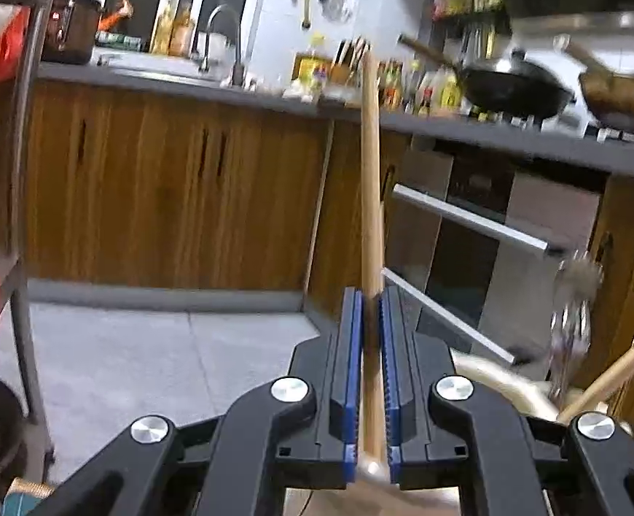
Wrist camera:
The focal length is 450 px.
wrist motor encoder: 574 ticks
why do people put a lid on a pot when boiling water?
it traps the heat so the water boils faster.
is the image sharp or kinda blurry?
it's a bit soft and grainy, especially in the background, but things are still easy to make out.
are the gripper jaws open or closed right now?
they're mostly closed, pinched around a wooden stick.
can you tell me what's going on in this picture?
a black gripper with blue pads is holding an upright wooden stick in a kitchen with wooden cabinets, a dark countertop, pans and bottles.
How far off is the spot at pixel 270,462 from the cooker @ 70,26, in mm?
I get 1566 mm.
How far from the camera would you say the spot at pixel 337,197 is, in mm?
It's about 1454 mm away.
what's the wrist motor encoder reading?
574 ticks
